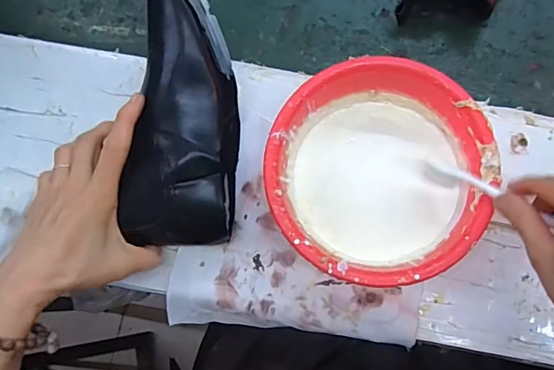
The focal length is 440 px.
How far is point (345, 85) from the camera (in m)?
0.37
